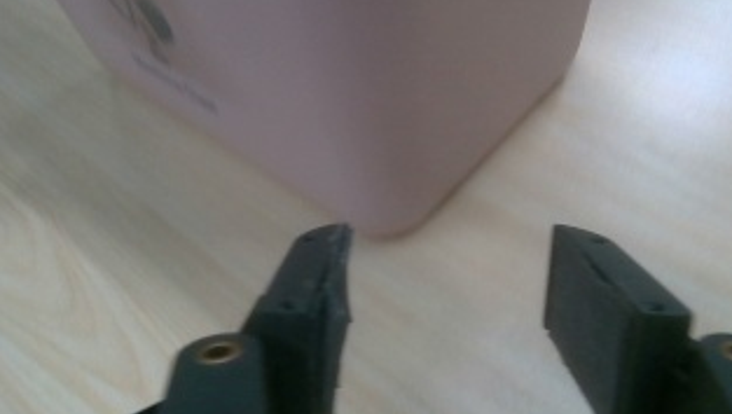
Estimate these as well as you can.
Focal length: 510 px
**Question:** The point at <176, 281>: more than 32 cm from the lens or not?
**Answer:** No

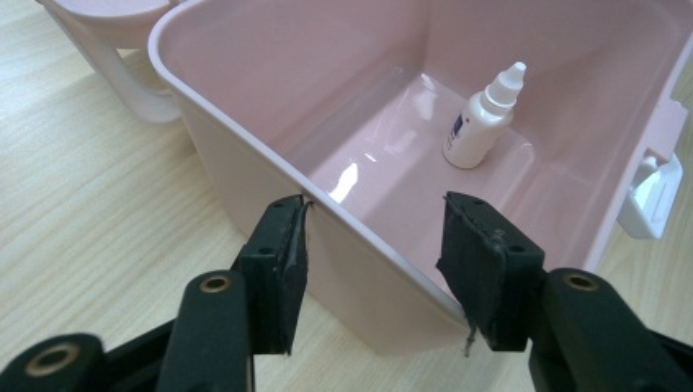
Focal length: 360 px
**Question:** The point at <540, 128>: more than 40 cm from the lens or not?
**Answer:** No

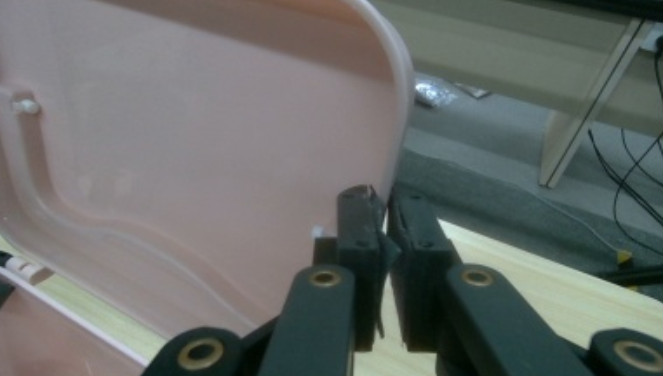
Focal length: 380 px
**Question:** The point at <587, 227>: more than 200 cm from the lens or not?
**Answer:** No

